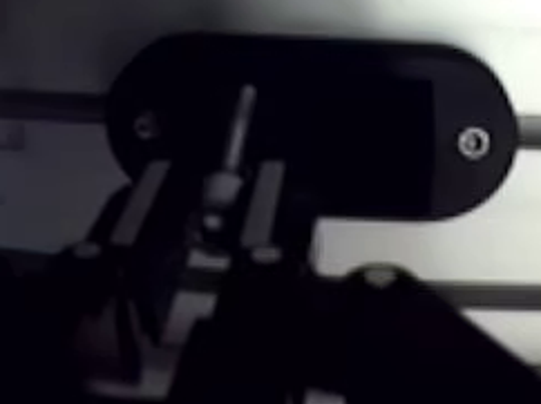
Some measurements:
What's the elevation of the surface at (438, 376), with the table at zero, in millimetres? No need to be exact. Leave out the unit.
115
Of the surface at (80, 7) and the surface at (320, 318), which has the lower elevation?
surface at (80, 7)
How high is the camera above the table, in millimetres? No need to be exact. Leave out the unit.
207
